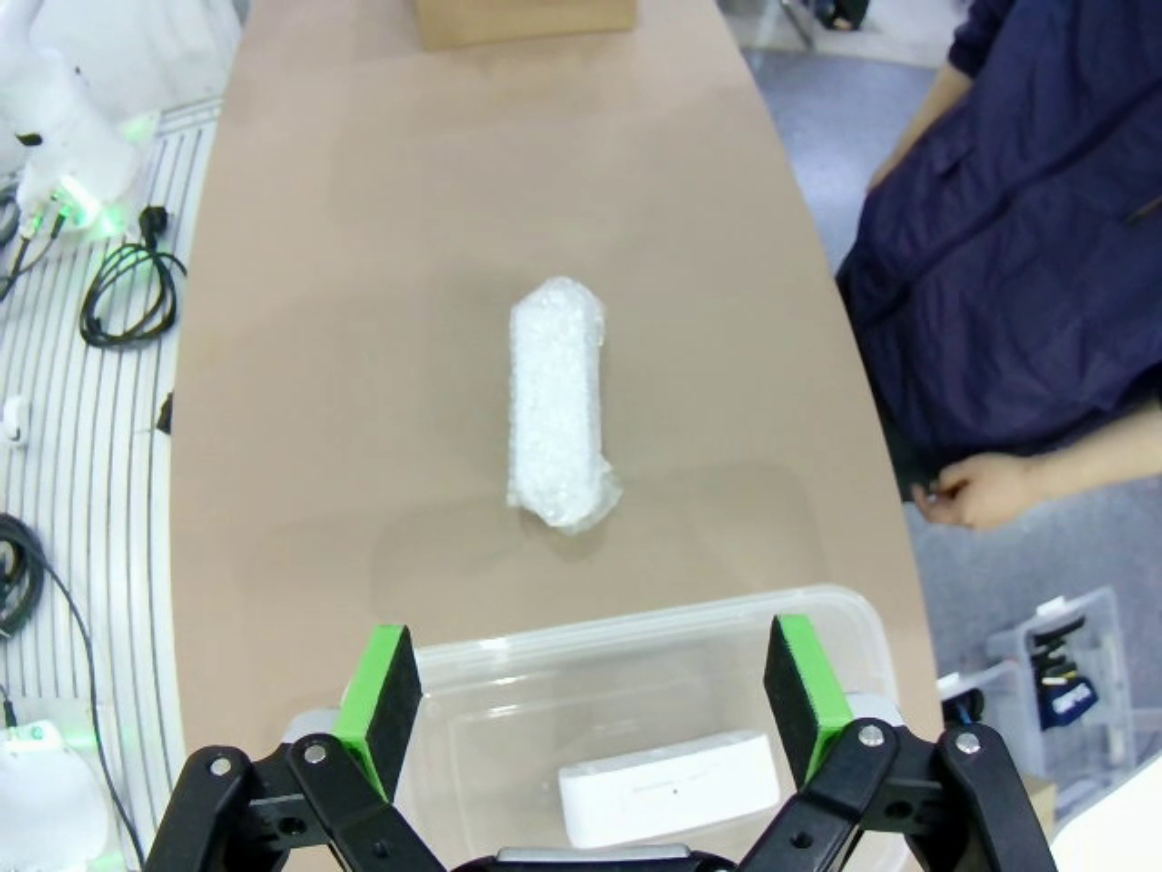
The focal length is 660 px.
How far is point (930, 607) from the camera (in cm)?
134.6
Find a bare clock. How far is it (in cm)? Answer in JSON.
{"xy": [661, 792], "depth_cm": 36.1}
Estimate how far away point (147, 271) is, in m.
0.686
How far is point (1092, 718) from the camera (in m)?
1.245
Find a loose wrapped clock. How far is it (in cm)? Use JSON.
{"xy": [558, 418], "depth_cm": 42.5}
